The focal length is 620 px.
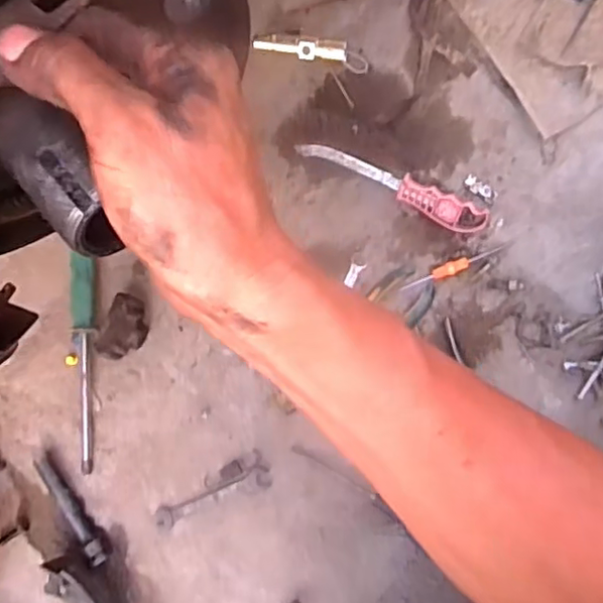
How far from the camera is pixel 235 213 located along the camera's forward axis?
0.717 feet

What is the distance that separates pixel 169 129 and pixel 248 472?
503mm

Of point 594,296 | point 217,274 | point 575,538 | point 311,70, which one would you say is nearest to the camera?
point 217,274

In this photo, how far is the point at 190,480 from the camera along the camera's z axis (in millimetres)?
666

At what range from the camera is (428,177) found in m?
0.661

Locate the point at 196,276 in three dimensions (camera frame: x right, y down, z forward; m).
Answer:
(-0.037, -0.009, 0.219)

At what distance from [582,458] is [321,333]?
125 mm

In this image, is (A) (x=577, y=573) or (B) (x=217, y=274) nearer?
(B) (x=217, y=274)

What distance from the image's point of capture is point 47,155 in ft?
0.793

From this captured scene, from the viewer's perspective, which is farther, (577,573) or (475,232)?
(475,232)

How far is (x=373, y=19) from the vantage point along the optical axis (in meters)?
0.693

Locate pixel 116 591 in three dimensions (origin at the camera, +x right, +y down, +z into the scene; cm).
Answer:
(-19.7, 30.9, 66.6)

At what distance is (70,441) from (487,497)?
0.555m

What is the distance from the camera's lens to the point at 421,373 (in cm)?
24.1

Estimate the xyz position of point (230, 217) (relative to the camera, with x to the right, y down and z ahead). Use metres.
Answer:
(-0.025, -0.029, 0.217)

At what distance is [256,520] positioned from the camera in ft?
2.131

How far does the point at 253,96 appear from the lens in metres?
0.691

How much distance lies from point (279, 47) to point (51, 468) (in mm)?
518

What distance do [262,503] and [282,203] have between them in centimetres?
32.0

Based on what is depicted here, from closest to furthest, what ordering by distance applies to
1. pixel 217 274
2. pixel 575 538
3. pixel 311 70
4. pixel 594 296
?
pixel 217 274 < pixel 575 538 < pixel 594 296 < pixel 311 70

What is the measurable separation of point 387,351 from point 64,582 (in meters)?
0.551

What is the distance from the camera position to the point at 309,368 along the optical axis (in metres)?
0.241
